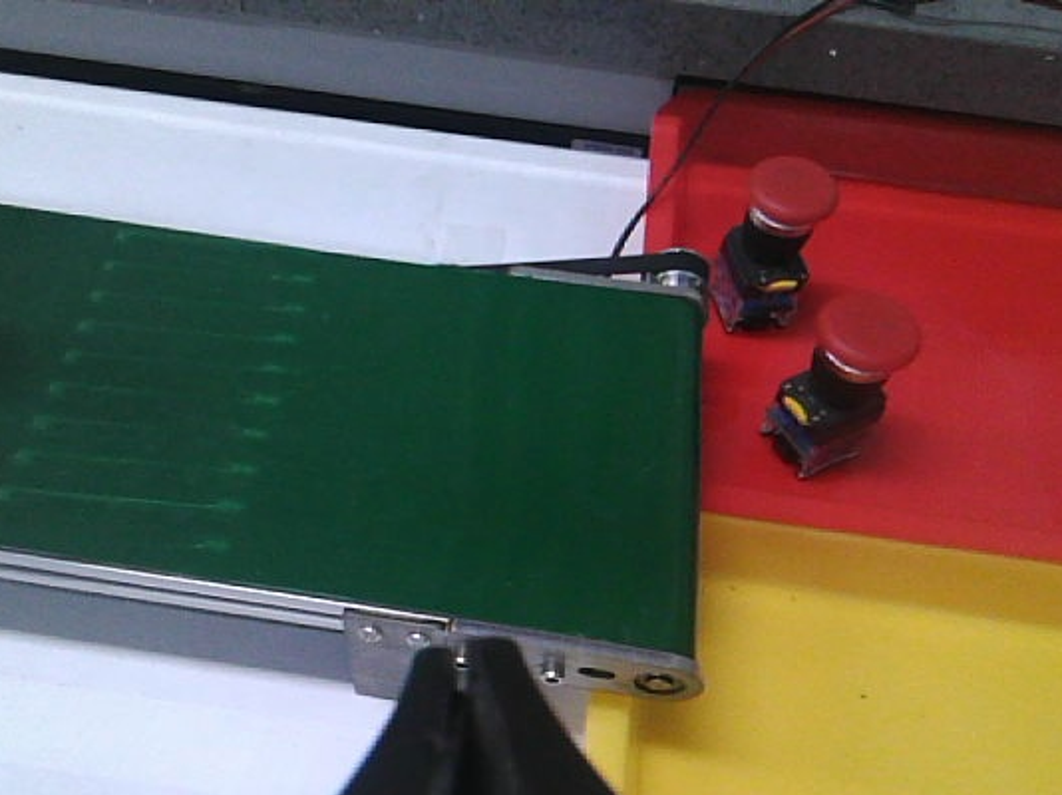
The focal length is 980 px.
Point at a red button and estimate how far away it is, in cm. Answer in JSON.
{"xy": [792, 189], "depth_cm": 41.0}
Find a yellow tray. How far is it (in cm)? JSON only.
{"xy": [882, 774], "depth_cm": 35.1}
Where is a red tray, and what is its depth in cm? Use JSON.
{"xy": [965, 219], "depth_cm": 51.5}
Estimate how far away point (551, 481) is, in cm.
33.8
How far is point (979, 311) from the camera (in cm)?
48.0
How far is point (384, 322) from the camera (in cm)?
37.4
